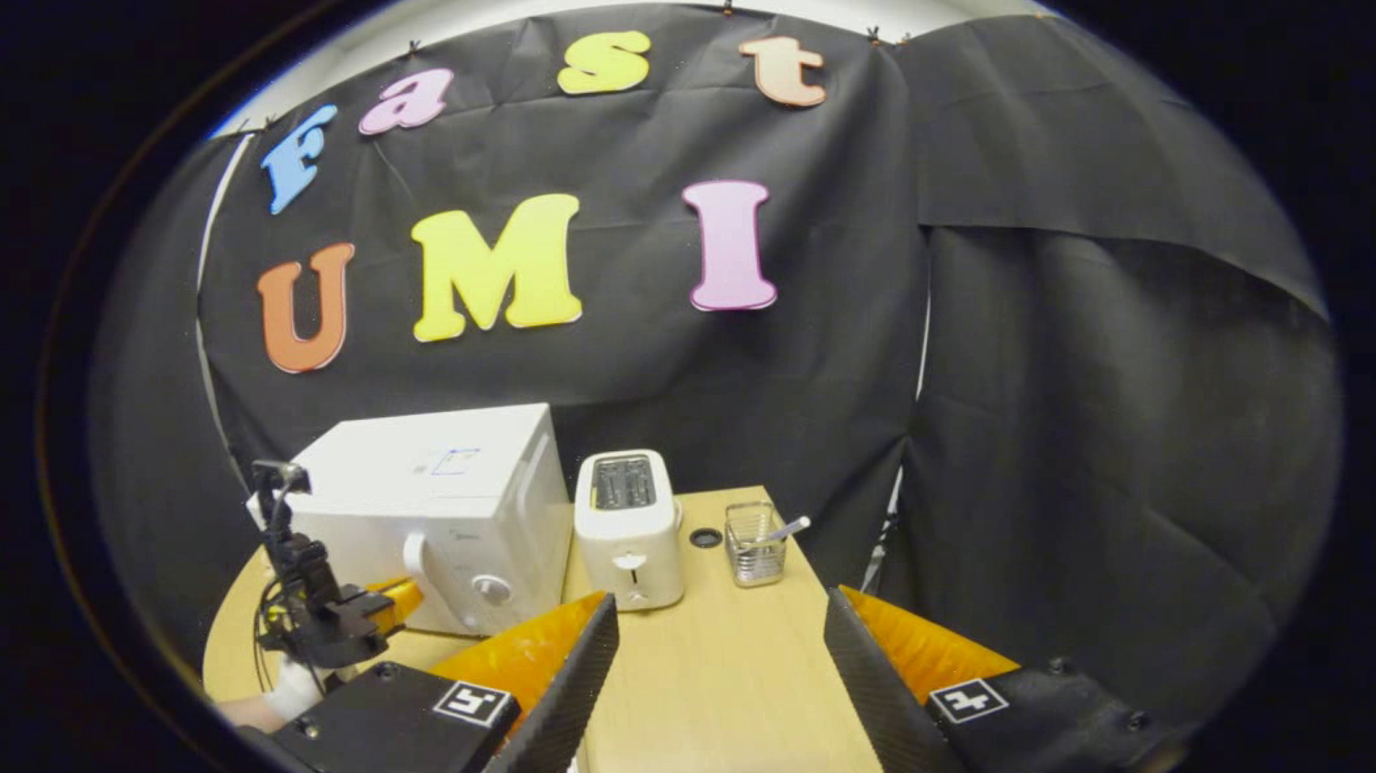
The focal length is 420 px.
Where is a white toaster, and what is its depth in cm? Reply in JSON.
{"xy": [627, 513], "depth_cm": 50.9}
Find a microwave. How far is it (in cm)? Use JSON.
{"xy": [435, 506], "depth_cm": 35.4}
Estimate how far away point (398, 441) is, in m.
0.502
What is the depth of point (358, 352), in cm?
61.4
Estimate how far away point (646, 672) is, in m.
0.424
